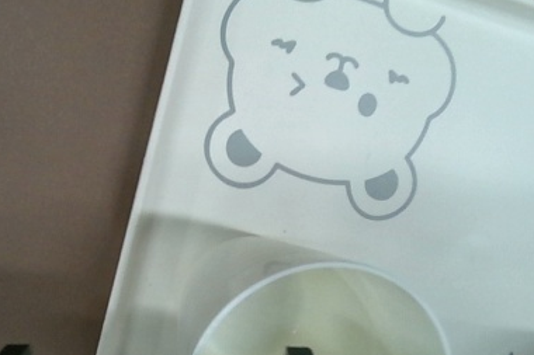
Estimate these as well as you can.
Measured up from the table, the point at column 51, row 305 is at 0 centimeters.
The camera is 22 centimeters above the table.
